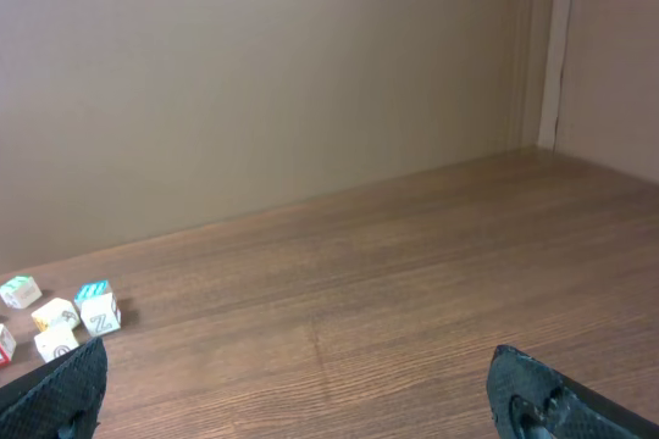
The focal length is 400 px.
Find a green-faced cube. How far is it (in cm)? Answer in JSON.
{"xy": [21, 293], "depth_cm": 49.3}
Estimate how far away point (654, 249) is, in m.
0.393
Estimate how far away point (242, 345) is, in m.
0.368
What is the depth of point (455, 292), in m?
0.386
